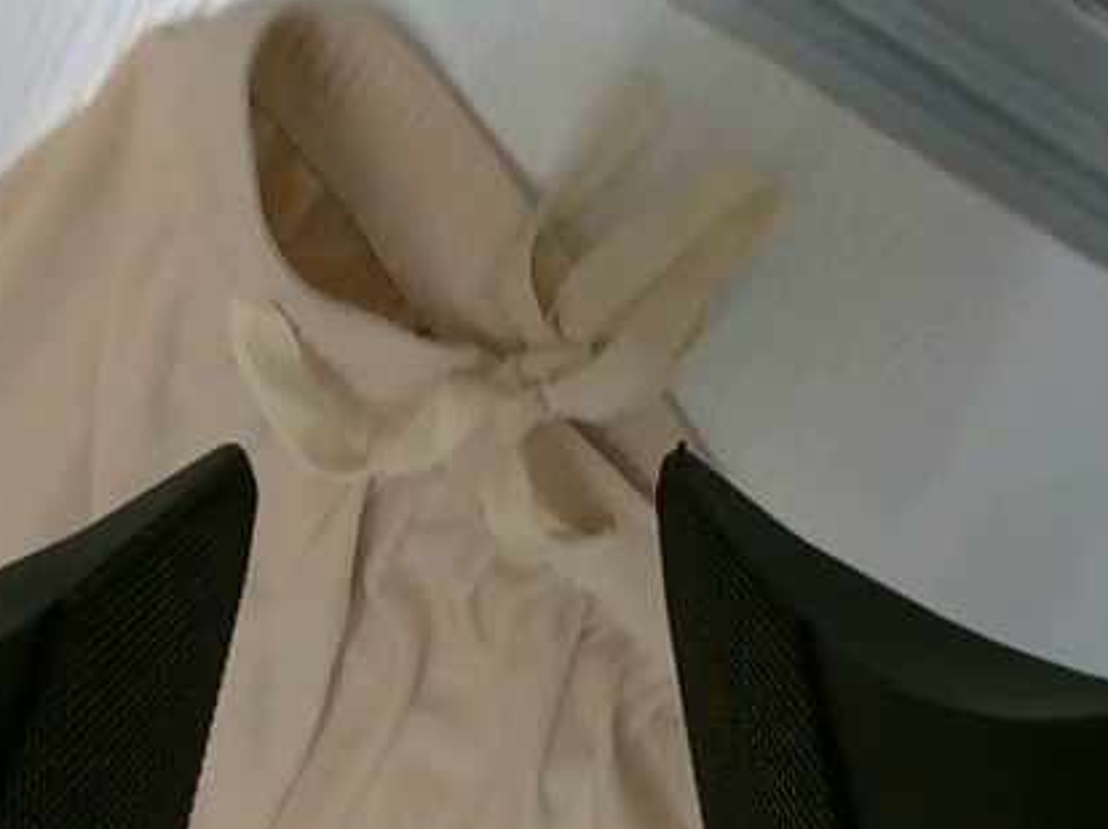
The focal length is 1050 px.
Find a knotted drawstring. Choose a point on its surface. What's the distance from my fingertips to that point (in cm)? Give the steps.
Where the fingertips would meet: at (451, 475), depth ≈ 14.9 cm
Knotted drawstring: at (611, 335), depth ≈ 22.8 cm
Forward = object depth − fingertip depth = 22.8 − 14.9 = 7.9 cm
Right of the fingertips ≈ 3.1 cm
Down from the fingertips ≈ -2.2 cm
Total distance = √(forward² + right² + down²) = √(7.9² + 3.1² + (-2.2)²) = 8.8 cm
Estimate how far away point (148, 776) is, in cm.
10.6
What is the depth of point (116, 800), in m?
0.098
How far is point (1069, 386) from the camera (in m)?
0.260
